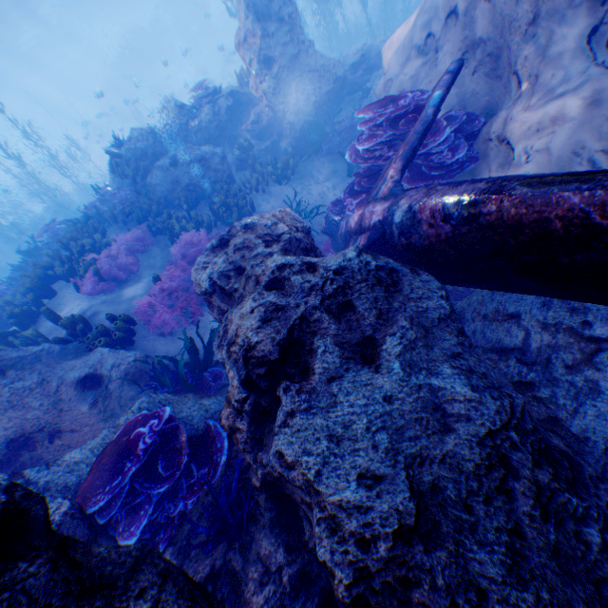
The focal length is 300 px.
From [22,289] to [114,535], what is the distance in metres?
9.03

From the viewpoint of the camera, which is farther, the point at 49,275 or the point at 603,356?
the point at 49,275

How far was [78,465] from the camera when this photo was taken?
335cm

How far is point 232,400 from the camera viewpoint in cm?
252

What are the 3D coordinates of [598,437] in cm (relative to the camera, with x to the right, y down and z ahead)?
(230, 105, 238)

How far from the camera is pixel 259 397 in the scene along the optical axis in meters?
2.48

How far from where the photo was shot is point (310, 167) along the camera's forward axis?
1035 cm

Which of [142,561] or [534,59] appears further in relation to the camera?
[534,59]

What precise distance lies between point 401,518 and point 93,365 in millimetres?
5796

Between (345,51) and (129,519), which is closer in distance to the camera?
(129,519)

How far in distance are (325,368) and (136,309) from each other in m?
6.13

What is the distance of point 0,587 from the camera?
1.12 m

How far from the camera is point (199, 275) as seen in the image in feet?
13.2

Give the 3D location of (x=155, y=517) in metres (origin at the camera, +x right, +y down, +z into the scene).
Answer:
(-1.53, 2.20, 3.13)

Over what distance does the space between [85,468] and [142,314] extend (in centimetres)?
399

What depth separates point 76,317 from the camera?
6691mm

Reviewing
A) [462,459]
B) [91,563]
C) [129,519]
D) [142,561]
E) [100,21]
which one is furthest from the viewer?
[100,21]

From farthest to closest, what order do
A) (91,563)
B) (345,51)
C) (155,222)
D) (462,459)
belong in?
(345,51) → (155,222) → (462,459) → (91,563)

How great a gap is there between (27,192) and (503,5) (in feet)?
148

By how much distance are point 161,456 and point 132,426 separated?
52 cm

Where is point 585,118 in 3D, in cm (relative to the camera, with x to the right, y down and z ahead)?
(337, -222, 363)

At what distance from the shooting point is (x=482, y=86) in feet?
18.7

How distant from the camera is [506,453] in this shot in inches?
73.4
